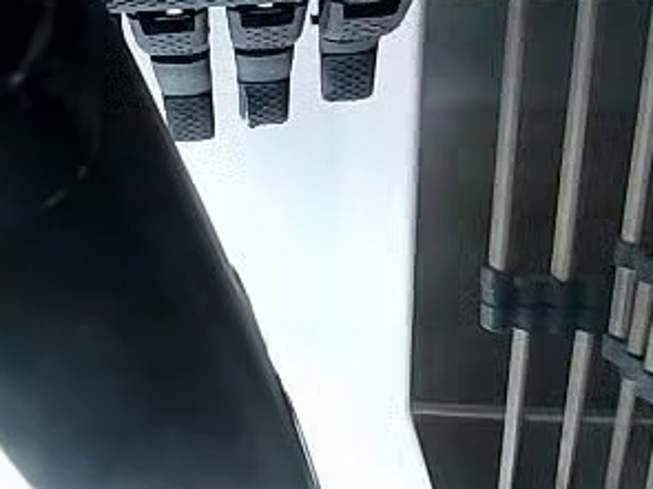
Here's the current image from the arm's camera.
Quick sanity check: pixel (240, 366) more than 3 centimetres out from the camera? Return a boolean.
true

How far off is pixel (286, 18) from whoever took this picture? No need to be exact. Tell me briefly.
Estimated at 15 centimetres.

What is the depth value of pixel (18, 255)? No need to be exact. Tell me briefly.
6 centimetres, roughly.

